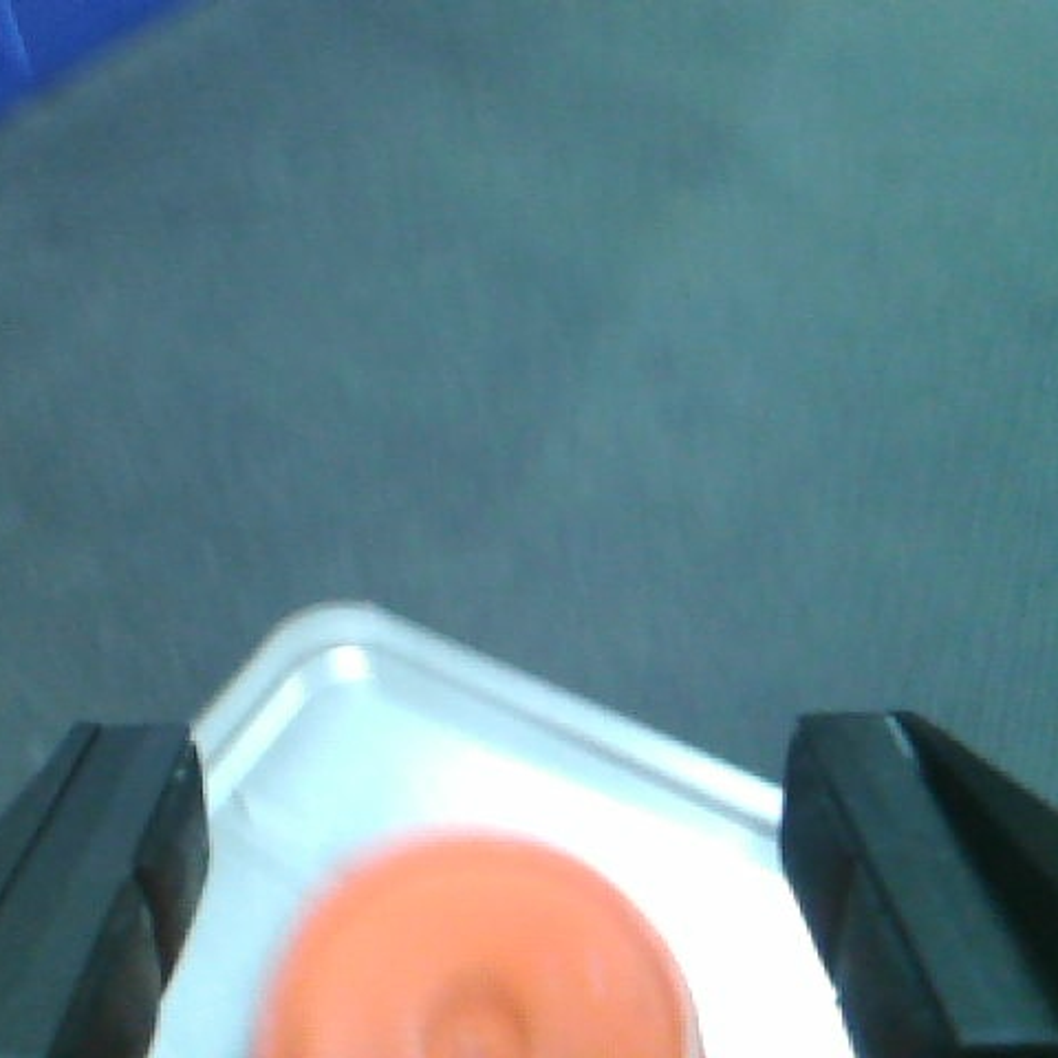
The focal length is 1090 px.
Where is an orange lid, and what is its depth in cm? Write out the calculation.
Position in the image: (483, 953)
Opposite edges: (292, 946), (664, 946)
Size in pixels = 664 − 292 = 372 px
Real size ≈ 4.0 cm
Depth = focal length × real size ÷ size in pixels = 1090 × 4.0 ÷ 372 = 11.7 cm
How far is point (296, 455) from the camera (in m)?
0.292
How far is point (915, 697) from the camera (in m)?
0.231
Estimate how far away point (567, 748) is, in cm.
22.3
